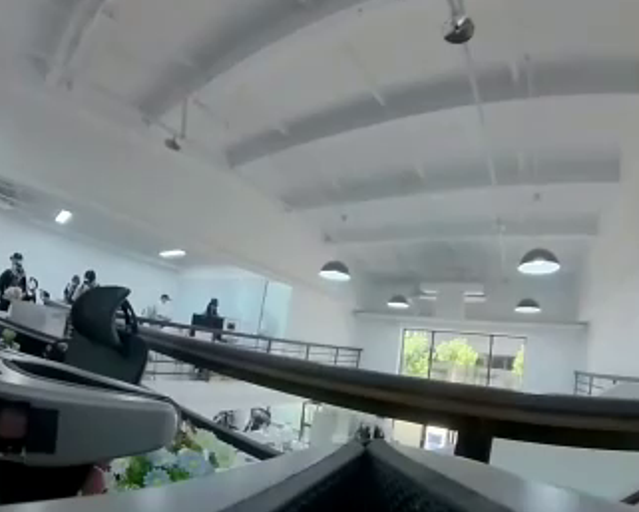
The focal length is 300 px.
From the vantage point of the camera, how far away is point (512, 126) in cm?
319.5

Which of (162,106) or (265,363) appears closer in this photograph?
(265,363)

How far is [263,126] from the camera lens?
432.4 centimetres

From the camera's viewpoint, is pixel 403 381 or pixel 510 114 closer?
pixel 403 381

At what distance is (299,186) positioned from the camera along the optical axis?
5.654m

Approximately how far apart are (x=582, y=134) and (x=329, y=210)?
4.289m

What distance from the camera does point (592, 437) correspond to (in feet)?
0.938

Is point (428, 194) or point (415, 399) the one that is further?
point (428, 194)

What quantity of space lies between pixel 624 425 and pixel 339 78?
380.5 cm

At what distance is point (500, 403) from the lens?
1.264 feet

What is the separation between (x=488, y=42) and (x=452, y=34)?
1273mm

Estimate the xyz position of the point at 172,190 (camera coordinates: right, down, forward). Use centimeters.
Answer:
(-249.2, -113.5, 499.1)

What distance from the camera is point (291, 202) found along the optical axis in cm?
597.8

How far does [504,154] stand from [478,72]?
4.578 ft

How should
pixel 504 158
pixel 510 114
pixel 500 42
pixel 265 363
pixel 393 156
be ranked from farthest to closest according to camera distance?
pixel 393 156
pixel 504 158
pixel 510 114
pixel 500 42
pixel 265 363

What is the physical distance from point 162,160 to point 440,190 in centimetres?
451.0

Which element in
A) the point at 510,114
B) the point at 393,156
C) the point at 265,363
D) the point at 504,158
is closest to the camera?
the point at 265,363

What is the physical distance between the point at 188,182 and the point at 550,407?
5.630m

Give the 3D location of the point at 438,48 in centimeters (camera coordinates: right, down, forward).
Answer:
(111.5, -211.1, 262.3)

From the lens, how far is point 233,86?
11.873ft

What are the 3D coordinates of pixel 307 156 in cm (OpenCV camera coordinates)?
(-20.6, -157.7, 477.6)

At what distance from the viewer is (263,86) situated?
3583 mm

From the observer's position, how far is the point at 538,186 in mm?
3754
